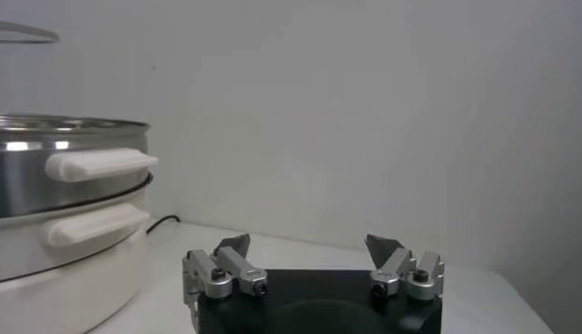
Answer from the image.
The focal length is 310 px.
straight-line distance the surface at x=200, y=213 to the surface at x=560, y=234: 0.661 m
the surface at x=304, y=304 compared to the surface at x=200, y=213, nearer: the surface at x=304, y=304
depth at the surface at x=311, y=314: 0.128 m
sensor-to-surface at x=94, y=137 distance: 0.294 m
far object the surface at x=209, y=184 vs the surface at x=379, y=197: the surface at x=209, y=184
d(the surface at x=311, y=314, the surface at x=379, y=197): 0.456 m
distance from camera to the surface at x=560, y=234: 0.494 m
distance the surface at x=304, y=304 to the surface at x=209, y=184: 0.537 m
